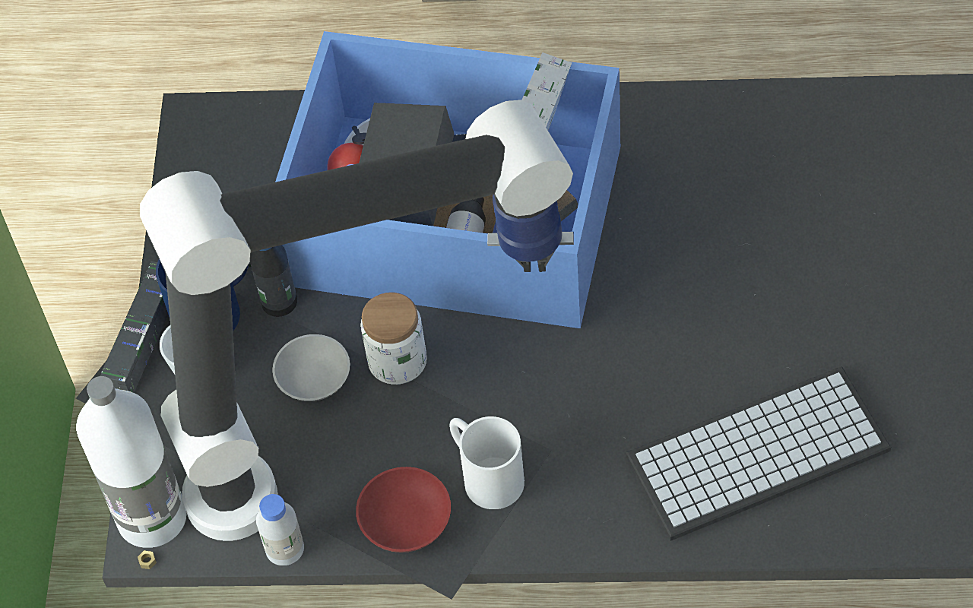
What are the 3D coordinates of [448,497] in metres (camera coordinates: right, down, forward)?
(-0.046, 0.237, 2.696)

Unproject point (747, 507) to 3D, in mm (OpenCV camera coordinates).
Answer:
(319, 249, 2688)

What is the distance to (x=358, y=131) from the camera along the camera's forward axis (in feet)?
9.555

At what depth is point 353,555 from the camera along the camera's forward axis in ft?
8.836

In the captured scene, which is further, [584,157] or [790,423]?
[584,157]

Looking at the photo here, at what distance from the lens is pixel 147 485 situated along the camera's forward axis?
2.599 m

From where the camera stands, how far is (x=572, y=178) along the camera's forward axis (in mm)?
2984

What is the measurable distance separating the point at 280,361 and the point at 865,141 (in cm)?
85.0

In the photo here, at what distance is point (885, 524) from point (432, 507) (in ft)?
1.821

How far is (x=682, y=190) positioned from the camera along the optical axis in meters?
2.966

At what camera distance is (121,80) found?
4203mm

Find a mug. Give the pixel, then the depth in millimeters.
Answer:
(490, 460), 2750 millimeters

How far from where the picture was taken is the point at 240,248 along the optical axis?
2.271 meters

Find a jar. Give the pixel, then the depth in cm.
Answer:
(393,338), 273.3 cm

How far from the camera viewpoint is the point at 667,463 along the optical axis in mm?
2718

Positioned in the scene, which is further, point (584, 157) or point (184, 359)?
point (584, 157)

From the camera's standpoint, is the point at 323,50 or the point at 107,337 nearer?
the point at 323,50

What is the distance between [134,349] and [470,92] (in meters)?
0.568

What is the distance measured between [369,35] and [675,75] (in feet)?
1.950
